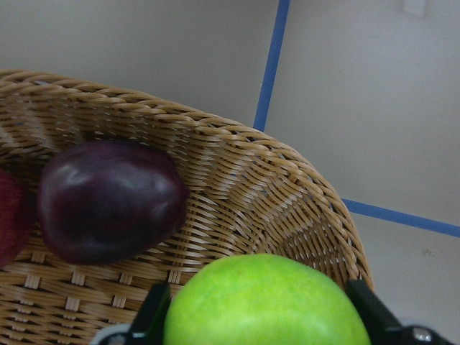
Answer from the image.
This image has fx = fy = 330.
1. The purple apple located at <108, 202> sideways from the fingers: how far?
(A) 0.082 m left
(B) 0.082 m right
A
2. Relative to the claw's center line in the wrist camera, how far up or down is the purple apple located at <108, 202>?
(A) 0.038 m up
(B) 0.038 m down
A
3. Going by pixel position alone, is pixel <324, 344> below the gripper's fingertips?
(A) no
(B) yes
B
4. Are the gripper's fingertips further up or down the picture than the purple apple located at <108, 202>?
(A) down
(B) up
A
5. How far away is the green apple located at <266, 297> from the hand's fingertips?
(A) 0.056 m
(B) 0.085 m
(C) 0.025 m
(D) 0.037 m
D
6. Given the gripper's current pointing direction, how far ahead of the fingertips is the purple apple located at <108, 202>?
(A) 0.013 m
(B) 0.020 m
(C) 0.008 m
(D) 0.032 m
D
